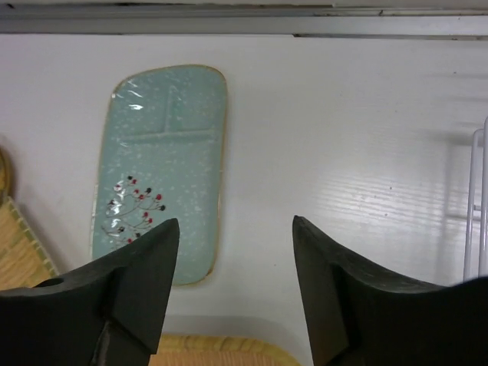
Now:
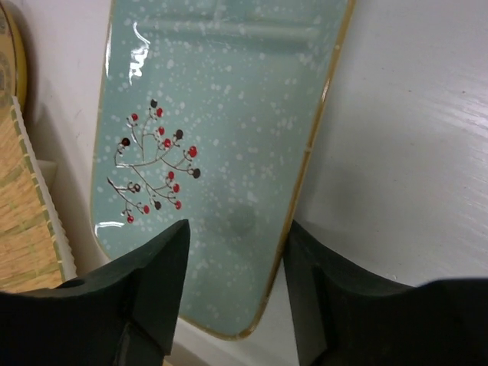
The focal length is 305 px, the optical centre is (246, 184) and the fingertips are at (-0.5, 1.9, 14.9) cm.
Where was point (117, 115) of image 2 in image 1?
[107, 187]
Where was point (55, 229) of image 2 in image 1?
[57, 273]
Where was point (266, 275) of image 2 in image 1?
[213, 236]
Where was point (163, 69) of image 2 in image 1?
[135, 159]
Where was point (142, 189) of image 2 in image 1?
[125, 229]
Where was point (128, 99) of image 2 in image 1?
[114, 177]
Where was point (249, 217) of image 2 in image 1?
[198, 219]
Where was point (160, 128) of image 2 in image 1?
[136, 190]
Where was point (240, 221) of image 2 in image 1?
[194, 223]
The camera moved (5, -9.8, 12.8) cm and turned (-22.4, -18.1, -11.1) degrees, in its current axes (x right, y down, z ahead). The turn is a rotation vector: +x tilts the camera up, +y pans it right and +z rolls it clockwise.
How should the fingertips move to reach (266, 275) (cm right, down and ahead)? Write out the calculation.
In image 1: (213, 236)
Lens distortion: small
With the camera's turn undone = (213, 236) rotated by (22.4, 18.1, 11.1) degrees = (314, 117)
Disparity in y = 117 - 275 = -158 px
Pixels from centre = 117 - 184 = -67 px
Depth = (focal length * move down - pixels from centre * move ahead) / disparity = (305 * (-9.8) - (-67) * 12.8) / (-158) = (-2989 - (-857.6)) / (-158) = -2131.4 / (-158) = 13.5 cm
Right of the camera = (x - centre x) * depth / focal length = (266 - 246) * 13.5 / 305 = 0.9 cm
Down from the camera = (y - centre y) * depth / focal length = (275 - 184) * 13.5 / 305 = 4.0 cm
From the fingertips = (right, down, depth) - fingertips = (0.9, 4.0, 13.5) - (-0.5, 1.9, 14.9) = (1.4, 2.1, -1.4) cm
Between the fingers? maybe
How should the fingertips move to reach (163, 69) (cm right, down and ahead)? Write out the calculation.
In image 1: (135, 159)
Lens distortion: small
With the camera's turn undone = (135, 159) rotated by (22.4, 18.1, 11.1) degrees = (249, 20)
Disparity in x = 249 - 163 = 86 px
Pixels from centre = 249 - 246 = 3 px
Depth = (focal length * move right - pixels from centre * move ahead) / disparity = (305 * 5 - 3 * 12.8) / 86 = (1525 - 38.4) / 86 = 1486.6 / 86 = 17.3 cm
Right of the camera = (x - centre x) * depth / focal length = (163 - 246) * 17.3 / 305 = -4.7 cm
Down from the camera = (y - centre y) * depth / focal length = (69 - 184) * 17.3 / 305 = -6.5 cm
From the fingertips = (right, down, depth) - fingertips = (-4.7, -6.5, 17.3) - (-0.5, 1.9, 14.9) = (-4.2, -8.4, 2.4) cm
Between the fingers? no
